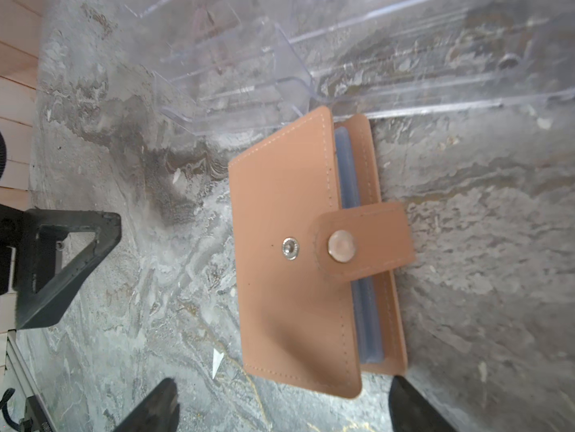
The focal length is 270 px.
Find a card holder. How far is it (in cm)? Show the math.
Pixel: (296, 305)
Edge pixels: (235, 259), (412, 246)
Apparent size = √((412 − 235)² + (259 − 246)²) = 177 px
True size ≈ 8.2 cm
Distance = focal length × true size ÷ apparent size = 270 × 8.2 ÷ 177 = 12.5 cm
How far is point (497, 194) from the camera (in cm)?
9.6
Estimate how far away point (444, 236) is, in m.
0.105
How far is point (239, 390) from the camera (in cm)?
16.7
